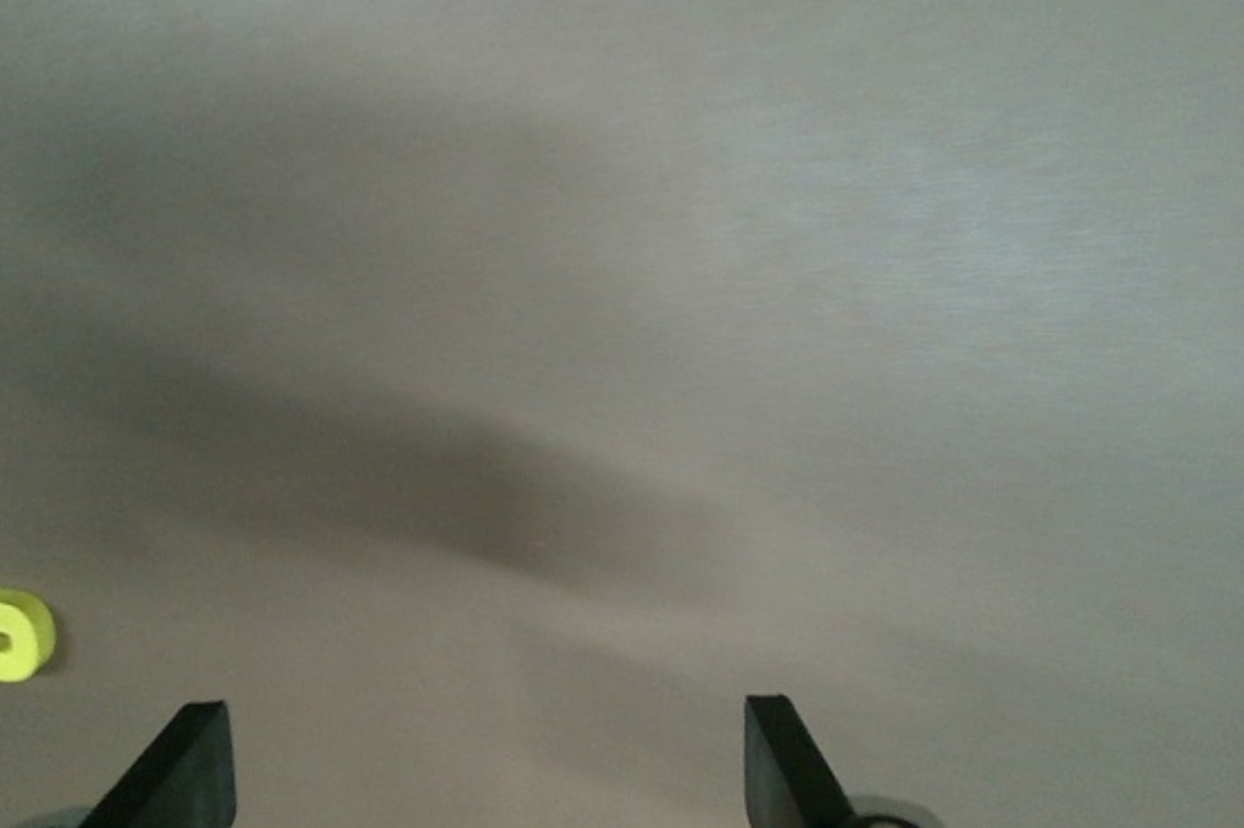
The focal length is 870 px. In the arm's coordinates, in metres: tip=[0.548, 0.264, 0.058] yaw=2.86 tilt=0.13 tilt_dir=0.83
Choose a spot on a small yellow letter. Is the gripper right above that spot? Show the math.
Small yellow letter: at (14, 619)
Going straight down, the gripper lands at: (515, 573)
Gap right in the picture ≈ -0.128 m
Gap up in the picture ≈ -0.010 m
Picture right, in the arm's axes = (cos(yaw), sin(yaw)) = (cos(2.86), sin(2.86)) = (-0.961, 0.278)
Picture up, in the arm's axes = (-sin(yaw), cos(yaw)) = (-0.278, -0.961)
Move = gap right × picture right + gap up × picture up = -0.128 × (-0.961, 0.278) + (-0.010) × (-0.278, -0.961) = (0.126, -0.026) m
Target = tip + move = (0.548, 0.264) + (0.126, -0.026) = (0.674, 0.238) m
Length of the move = √(0.126² + (-0.026)²) = 0.129 m
Lined up (within 0.02 m)? 0.129 ≥ 0.02, so no
